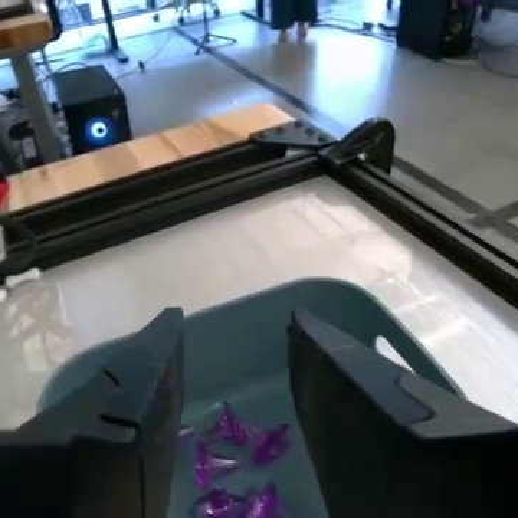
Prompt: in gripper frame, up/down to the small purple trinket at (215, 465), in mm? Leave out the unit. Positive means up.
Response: -112

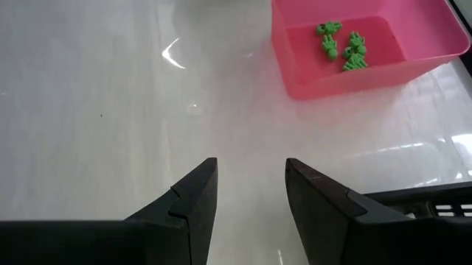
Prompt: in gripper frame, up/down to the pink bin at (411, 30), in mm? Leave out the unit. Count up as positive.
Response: 71

